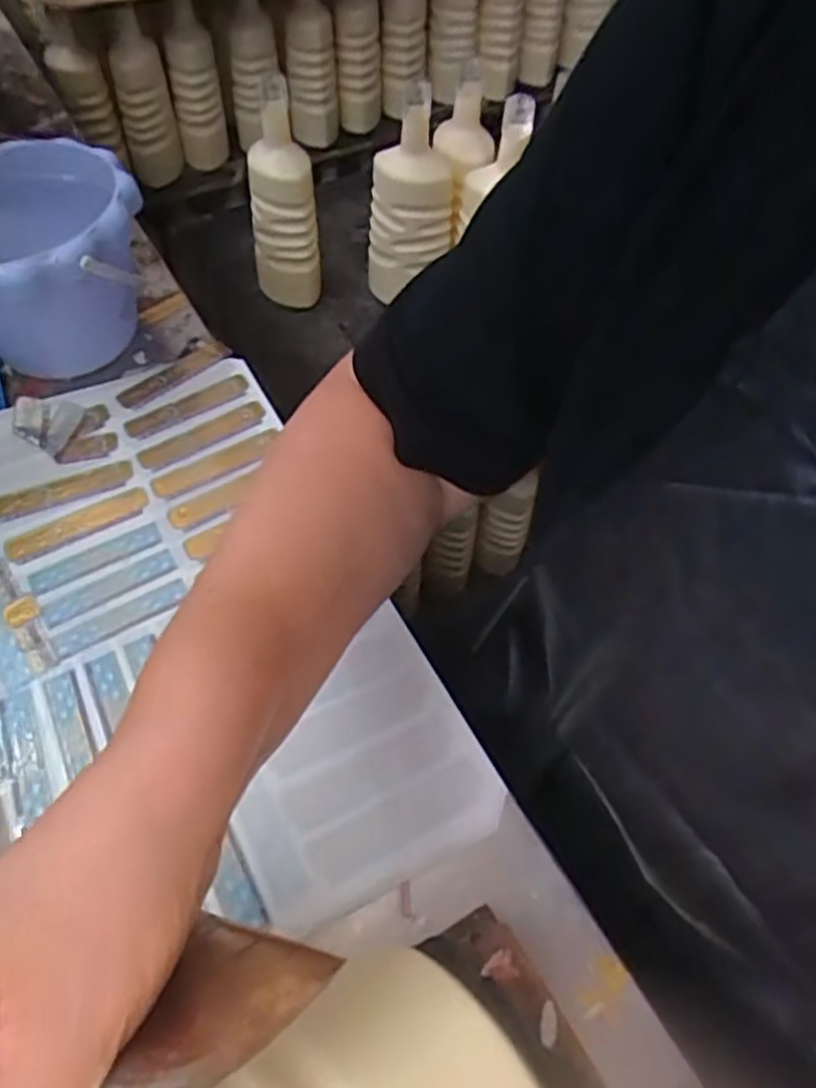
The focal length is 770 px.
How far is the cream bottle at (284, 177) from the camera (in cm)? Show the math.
Edges: (272, 75), (293, 310)
True size ≈ 29.0 cm
Size in the image = √((293 − 272)² + (310 − 75)²) = 236 px
Distance = focal length × true size / size in the image = 770 × 29.0 / 236 = 94.6 cm
